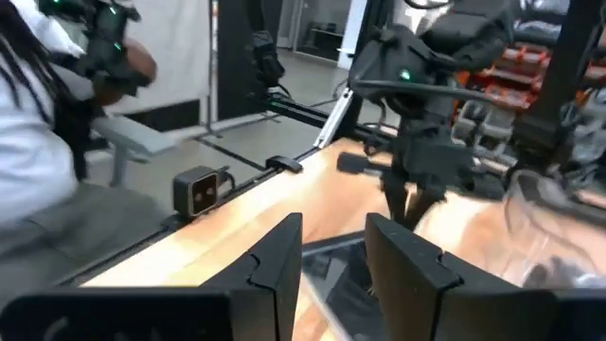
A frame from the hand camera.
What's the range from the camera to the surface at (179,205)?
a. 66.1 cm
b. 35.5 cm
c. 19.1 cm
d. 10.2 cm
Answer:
b
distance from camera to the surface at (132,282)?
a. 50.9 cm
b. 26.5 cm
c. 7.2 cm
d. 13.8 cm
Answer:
b
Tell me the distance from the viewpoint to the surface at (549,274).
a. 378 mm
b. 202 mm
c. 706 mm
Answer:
a
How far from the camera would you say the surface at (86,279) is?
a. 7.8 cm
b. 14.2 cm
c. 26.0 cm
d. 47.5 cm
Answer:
c
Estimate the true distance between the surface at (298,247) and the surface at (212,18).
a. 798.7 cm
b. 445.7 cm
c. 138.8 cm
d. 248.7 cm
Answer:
d
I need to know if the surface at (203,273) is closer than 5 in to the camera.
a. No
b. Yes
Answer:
a
